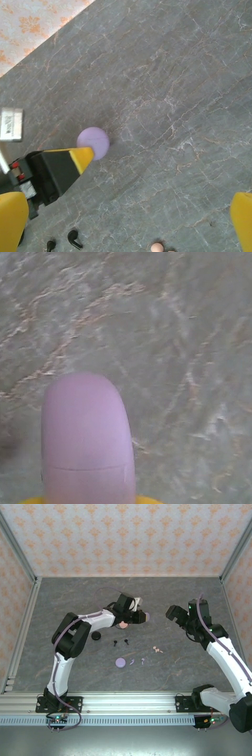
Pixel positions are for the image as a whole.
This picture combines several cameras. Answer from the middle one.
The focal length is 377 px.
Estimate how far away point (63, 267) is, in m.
0.159
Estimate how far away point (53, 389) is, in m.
0.086
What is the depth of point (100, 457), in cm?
7.5
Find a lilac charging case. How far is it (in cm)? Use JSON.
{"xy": [88, 459], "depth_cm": 7.5}
